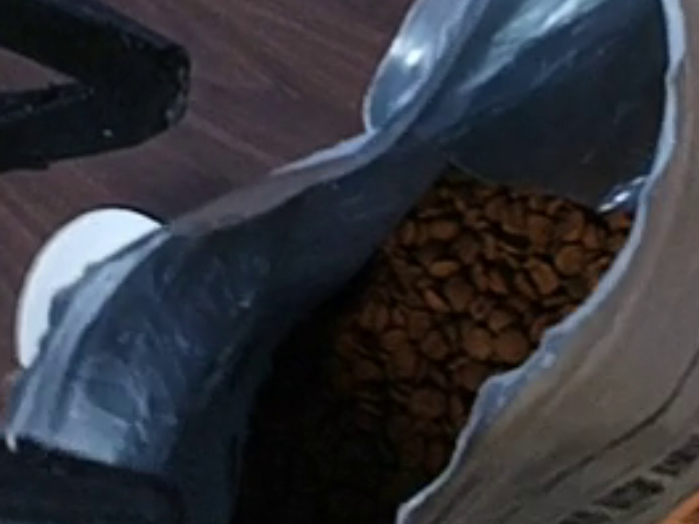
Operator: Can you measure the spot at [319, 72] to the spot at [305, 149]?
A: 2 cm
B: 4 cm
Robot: B: 4 cm
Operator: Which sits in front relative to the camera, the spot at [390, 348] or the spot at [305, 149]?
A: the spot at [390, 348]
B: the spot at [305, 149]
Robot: A: the spot at [390, 348]
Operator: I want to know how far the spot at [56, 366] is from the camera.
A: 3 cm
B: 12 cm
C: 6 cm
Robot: B: 12 cm
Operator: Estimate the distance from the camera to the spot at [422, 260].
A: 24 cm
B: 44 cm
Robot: A: 24 cm
